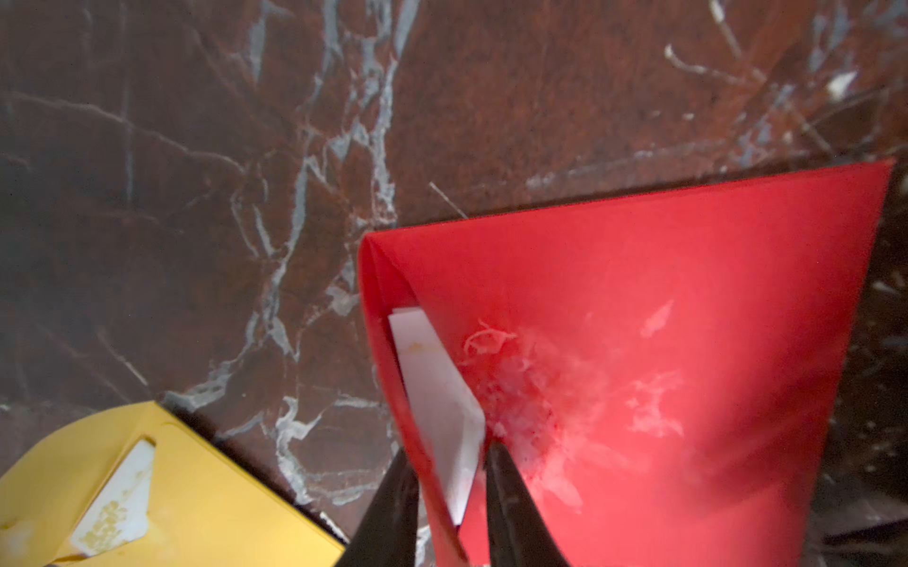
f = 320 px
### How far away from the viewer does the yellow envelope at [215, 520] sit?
4.5 in.

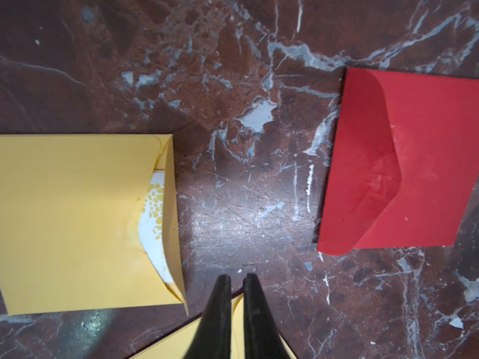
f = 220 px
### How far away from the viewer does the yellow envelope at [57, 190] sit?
4.9 in.

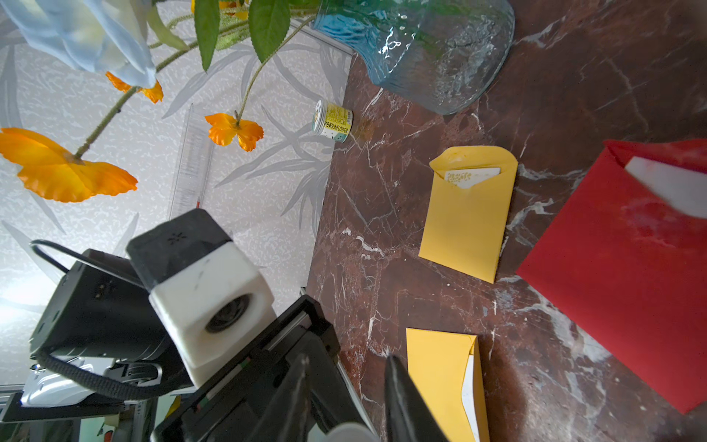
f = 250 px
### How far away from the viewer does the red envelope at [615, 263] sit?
6.5 in.

